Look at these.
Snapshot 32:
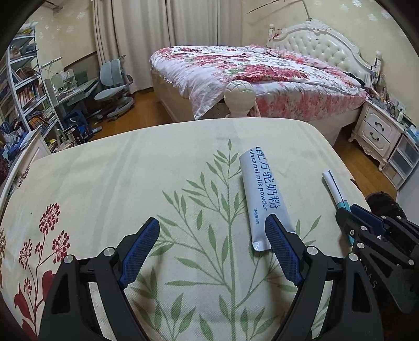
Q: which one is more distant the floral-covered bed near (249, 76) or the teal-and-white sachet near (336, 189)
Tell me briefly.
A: I think the floral-covered bed.
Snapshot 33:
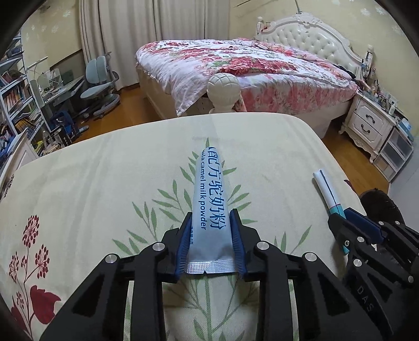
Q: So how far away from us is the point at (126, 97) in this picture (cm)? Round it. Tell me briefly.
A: It's 192 centimeters away.
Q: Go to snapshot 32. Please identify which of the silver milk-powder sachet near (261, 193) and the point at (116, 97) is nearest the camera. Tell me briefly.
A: That would be the silver milk-powder sachet near (261, 193).
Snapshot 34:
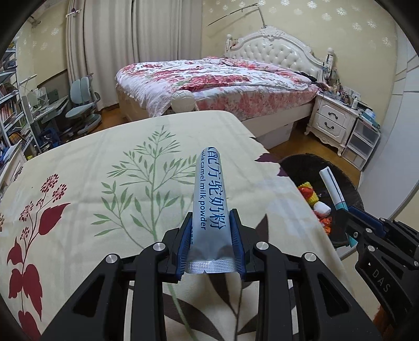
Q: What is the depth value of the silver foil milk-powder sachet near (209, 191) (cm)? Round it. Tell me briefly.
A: Around 11 centimeters.
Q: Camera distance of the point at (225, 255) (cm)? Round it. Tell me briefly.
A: 9 centimeters, roughly.
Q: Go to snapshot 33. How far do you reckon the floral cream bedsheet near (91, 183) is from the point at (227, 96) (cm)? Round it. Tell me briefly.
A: My estimate is 37 centimeters.
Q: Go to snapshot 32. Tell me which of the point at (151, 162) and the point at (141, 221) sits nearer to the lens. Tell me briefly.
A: Pretty sure it's the point at (141, 221).
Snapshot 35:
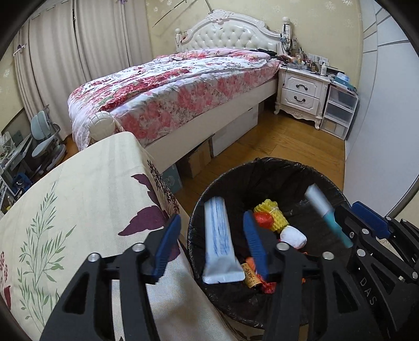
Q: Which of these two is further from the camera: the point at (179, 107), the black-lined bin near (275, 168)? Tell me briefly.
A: The point at (179, 107), by depth.
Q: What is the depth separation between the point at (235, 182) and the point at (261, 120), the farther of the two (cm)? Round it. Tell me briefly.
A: Estimated 123 centimeters.
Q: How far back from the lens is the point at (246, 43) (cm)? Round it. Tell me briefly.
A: Estimated at 149 centimeters.
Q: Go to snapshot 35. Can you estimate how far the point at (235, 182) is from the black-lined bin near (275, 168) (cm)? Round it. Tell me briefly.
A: The distance is about 8 centimeters.
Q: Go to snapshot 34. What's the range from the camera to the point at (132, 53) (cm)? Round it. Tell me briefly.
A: The camera is 184 centimeters from the point at (132, 53).
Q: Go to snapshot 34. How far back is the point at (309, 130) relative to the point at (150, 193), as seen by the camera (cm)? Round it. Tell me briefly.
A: Close to 141 centimeters.
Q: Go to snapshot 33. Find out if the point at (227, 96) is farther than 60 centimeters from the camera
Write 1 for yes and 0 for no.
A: 0
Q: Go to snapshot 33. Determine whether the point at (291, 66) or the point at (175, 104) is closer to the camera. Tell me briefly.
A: The point at (175, 104) is nearer.
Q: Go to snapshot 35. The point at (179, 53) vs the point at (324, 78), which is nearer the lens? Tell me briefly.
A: The point at (324, 78) is the nearer one.
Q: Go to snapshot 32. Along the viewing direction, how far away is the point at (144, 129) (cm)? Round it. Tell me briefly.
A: Around 25 centimeters.
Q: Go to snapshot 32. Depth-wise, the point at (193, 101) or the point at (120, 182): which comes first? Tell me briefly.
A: The point at (120, 182) is closer to the camera.
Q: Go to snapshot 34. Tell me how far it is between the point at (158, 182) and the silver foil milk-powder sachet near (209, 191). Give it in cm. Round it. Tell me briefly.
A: About 12 centimeters.
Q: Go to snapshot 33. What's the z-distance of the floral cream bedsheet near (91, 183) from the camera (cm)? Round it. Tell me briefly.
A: It's 15 centimeters away.
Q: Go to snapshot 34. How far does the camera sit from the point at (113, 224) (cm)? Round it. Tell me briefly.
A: About 16 centimeters.
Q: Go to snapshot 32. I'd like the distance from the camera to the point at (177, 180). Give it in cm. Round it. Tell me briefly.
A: It's 17 centimeters away.
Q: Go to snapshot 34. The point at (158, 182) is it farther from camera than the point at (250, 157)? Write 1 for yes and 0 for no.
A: 0
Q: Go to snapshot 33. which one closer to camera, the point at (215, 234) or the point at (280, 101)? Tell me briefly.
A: It's the point at (215, 234).
